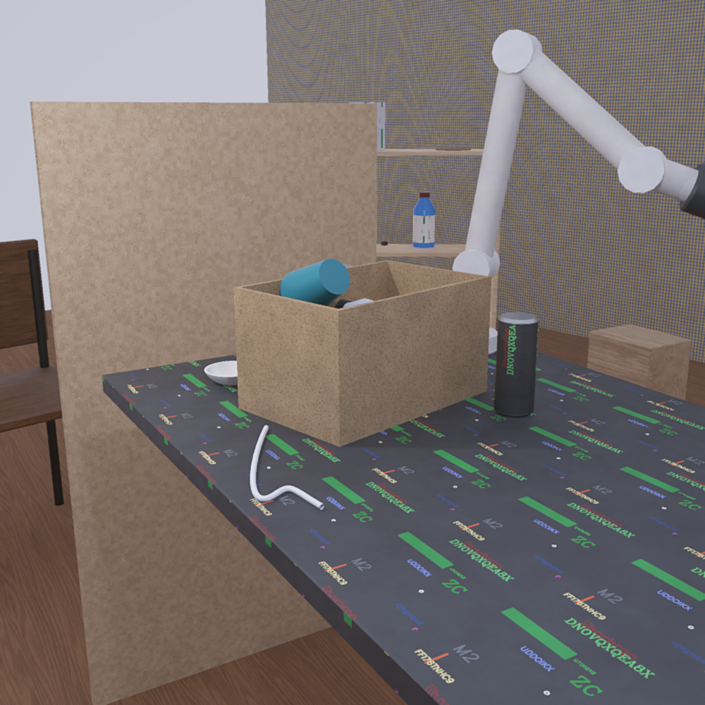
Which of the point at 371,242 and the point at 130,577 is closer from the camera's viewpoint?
the point at 130,577

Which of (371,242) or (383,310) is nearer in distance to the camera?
(383,310)

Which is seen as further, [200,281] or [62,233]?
[200,281]

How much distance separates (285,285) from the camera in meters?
1.148

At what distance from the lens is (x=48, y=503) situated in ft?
8.854

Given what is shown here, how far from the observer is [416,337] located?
1.086m

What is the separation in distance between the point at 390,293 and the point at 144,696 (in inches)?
42.67

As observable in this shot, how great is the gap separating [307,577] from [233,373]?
0.601 m

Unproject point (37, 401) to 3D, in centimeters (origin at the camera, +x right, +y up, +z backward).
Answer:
(-84.8, -13.2, -225.3)

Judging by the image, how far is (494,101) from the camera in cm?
130.6

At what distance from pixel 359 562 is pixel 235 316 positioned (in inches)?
18.30

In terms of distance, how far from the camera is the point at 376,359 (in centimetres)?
103.8

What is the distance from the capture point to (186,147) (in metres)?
1.583

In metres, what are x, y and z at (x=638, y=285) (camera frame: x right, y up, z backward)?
(1.499, 0.353, -4.395)

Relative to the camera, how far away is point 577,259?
15.224ft

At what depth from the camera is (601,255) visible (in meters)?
4.527

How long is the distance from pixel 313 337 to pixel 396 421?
167 mm

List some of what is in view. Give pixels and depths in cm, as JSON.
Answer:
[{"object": "can", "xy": [516, 364], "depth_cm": 109.3}]
